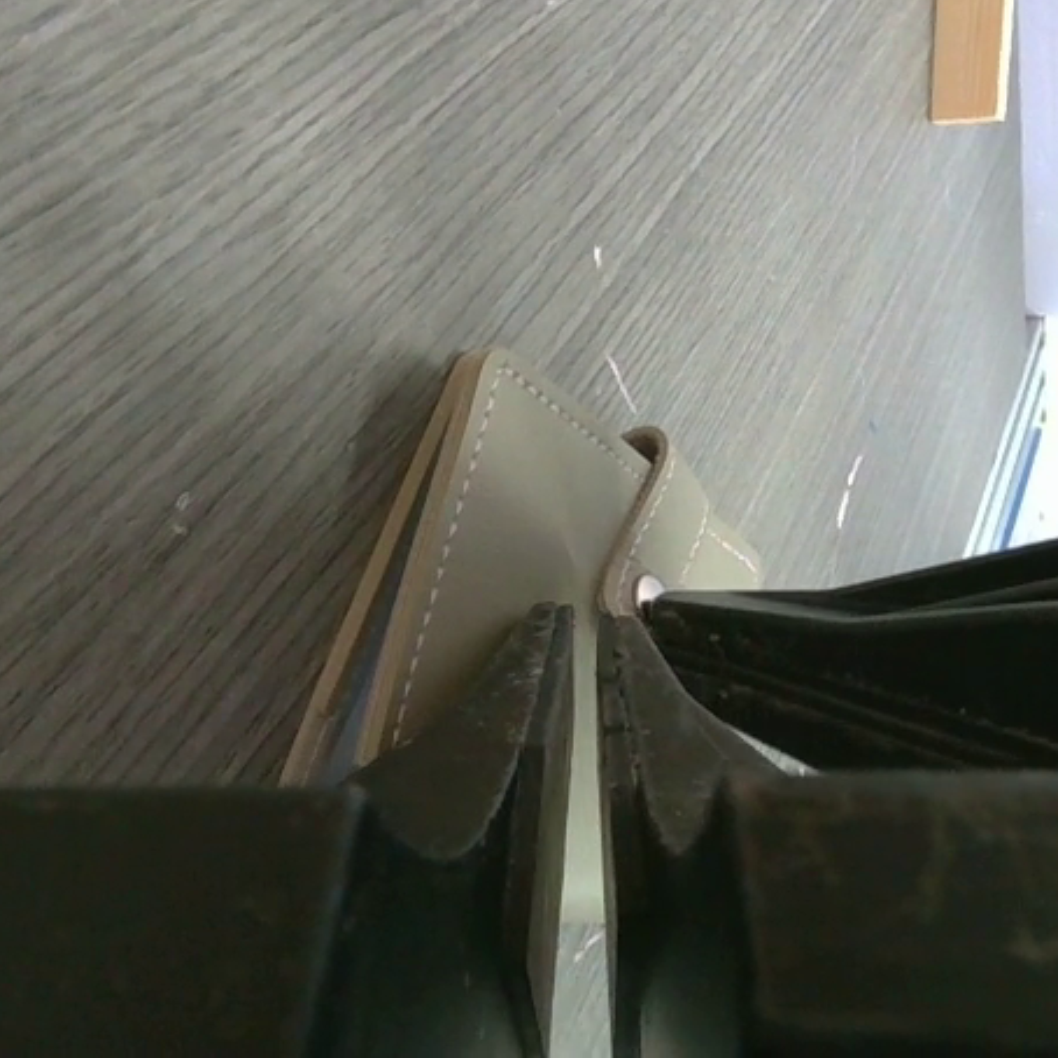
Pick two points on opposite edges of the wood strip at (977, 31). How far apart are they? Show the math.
Actual span ≈ 2.4 cm
Endpoints: (936, 29), (1010, 33)
Apparent span = √((1010 - 936)² + (33 - 29)²) = 74 px
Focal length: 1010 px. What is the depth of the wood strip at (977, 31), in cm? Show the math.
Depth = focal length × actual span / apparent span = 1010 × 2.4 / 74 = 32.8 cm
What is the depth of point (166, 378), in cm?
10.9
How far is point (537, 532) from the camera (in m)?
0.146
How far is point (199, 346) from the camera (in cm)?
11.2
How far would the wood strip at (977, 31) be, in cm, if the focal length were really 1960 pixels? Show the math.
Depth = focal length × actual span / apparent span = 1960 × 2.4 / 74 = 63.6 cm
